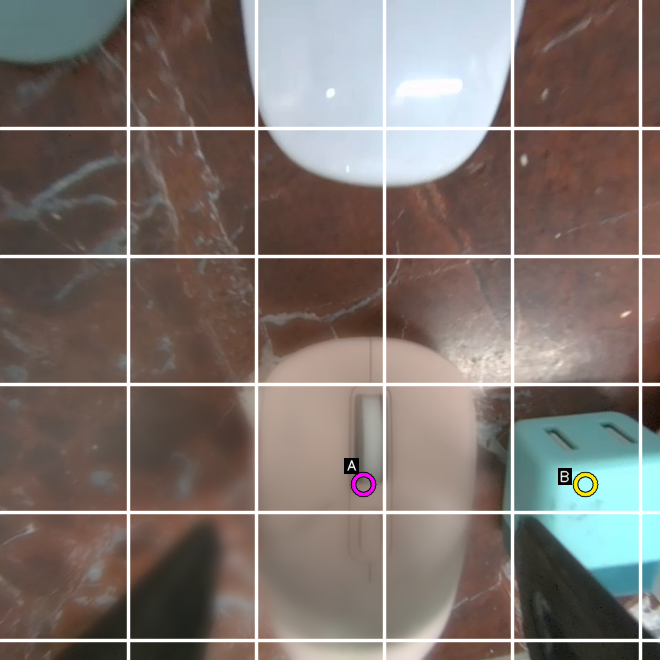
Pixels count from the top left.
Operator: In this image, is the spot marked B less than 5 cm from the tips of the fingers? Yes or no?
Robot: No.
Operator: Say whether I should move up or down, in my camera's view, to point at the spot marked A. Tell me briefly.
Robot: It has to go up to point at the spot marked A.
